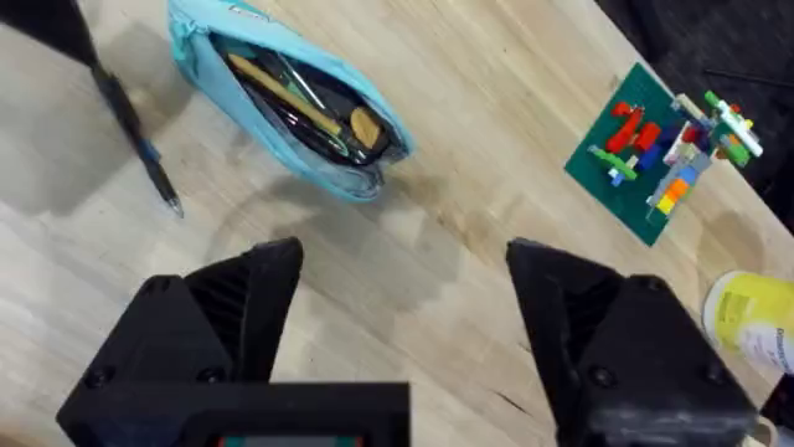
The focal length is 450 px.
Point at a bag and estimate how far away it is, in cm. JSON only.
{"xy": [207, 22], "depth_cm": 32.8}
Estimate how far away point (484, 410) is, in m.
0.517
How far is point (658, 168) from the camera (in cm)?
54.4
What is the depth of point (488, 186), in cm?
50.0
